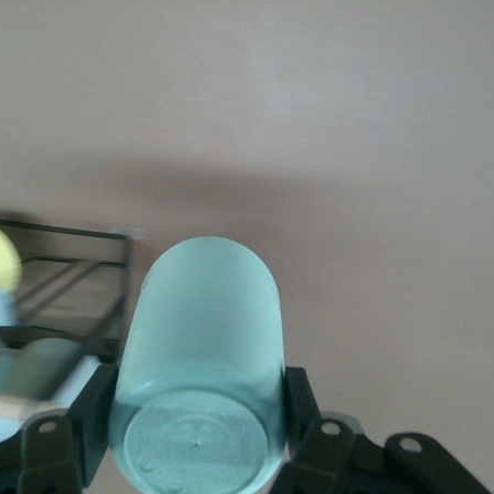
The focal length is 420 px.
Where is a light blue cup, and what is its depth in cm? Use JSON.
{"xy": [197, 427], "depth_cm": 12.8}
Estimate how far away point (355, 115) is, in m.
0.36
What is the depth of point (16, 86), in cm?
37.0
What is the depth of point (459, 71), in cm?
34.9
